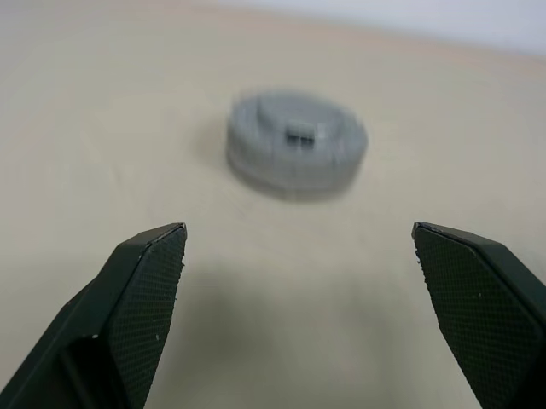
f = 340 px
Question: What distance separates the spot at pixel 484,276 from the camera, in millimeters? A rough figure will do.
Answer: That's 69 millimeters.

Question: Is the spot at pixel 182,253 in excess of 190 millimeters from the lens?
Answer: No.

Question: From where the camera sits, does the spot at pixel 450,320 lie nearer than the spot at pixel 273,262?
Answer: Yes.

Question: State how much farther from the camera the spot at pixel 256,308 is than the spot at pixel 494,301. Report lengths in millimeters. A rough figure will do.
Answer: I'd say 74 millimeters.

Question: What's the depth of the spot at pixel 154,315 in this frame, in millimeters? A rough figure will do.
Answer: Maybe 75 millimeters.

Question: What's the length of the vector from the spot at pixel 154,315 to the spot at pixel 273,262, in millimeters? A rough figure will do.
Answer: They're about 95 millimeters apart.

